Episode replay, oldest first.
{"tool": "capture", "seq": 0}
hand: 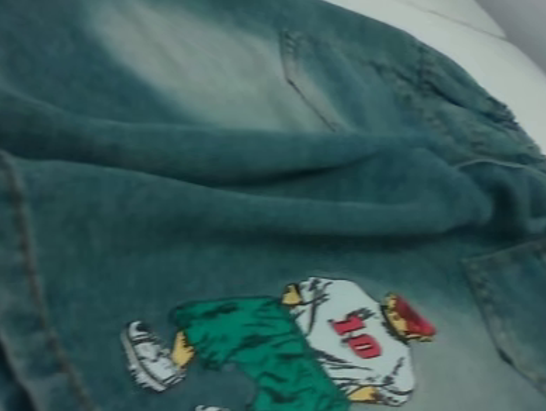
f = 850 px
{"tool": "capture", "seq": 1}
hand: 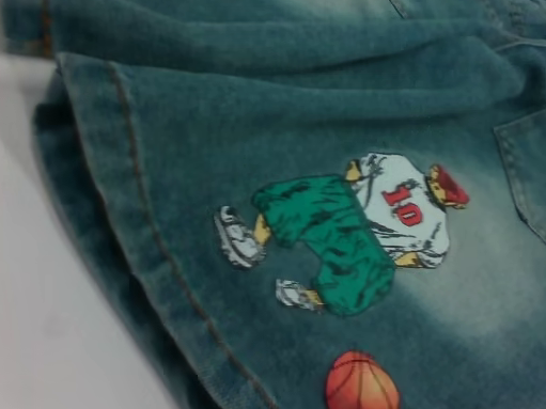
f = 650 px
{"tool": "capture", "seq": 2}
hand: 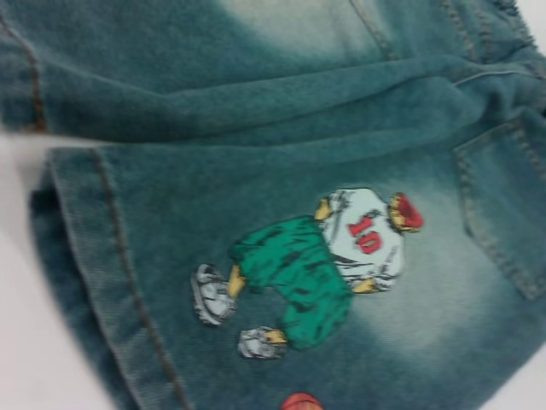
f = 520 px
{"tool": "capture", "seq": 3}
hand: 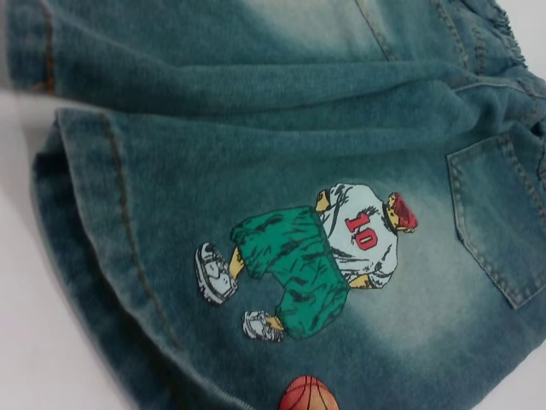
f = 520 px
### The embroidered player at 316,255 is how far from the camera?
About 25.1 centimeters.

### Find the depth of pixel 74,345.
About 16.8 centimeters.

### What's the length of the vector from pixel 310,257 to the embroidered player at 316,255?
About 0.4 centimeters.

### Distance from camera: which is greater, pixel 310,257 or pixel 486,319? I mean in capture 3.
Pixel 486,319.

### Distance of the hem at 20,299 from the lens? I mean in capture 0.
About 22.0 centimeters.

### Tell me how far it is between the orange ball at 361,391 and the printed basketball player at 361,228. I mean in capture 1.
About 7.2 centimeters.

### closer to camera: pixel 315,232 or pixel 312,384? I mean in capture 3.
Pixel 312,384.

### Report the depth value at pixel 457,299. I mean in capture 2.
About 30.5 centimeters.

